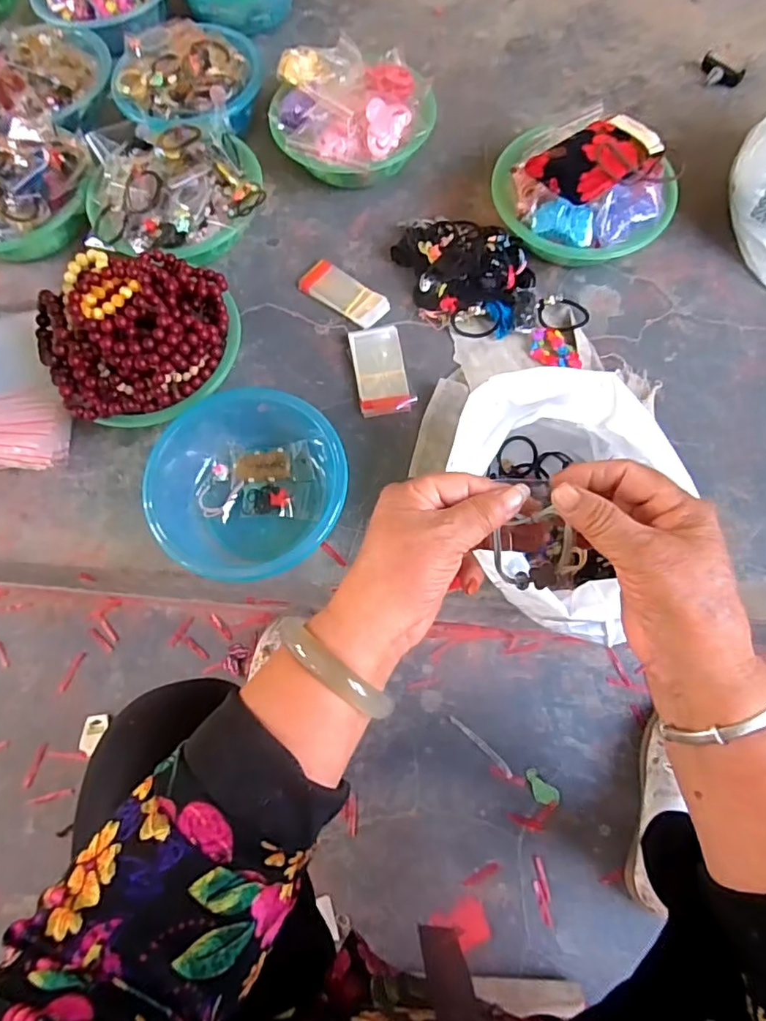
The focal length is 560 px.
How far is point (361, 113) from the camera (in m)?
0.766
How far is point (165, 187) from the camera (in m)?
0.740
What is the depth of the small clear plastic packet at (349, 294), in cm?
77.8
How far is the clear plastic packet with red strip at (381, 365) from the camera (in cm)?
73.4
